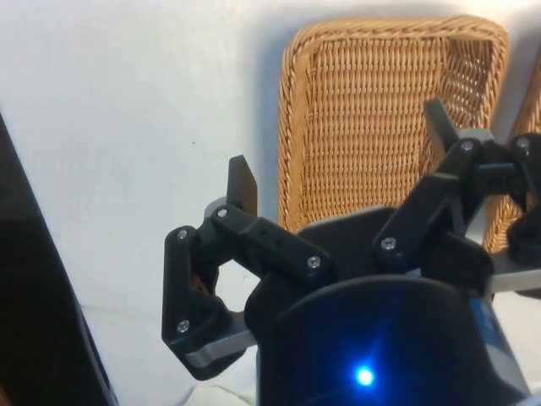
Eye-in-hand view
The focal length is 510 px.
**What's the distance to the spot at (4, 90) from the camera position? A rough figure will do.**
496 millimeters

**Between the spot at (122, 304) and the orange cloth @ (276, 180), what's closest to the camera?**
orange cloth not visible

